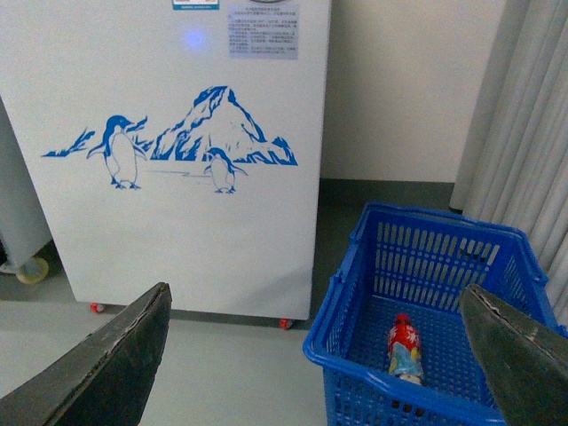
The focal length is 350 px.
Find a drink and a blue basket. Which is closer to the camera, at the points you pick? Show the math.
Drink: at (406, 349), depth ≈ 65.5 cm
Blue basket: at (417, 257), depth ≈ 77.2 cm
Comparison: 65.5 < 77.2
Closer to the camera: drink
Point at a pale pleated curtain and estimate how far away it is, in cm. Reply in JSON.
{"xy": [524, 133], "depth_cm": 78.8}
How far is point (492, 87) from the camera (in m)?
0.900
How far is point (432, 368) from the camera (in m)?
0.682
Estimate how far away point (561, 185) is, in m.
0.627
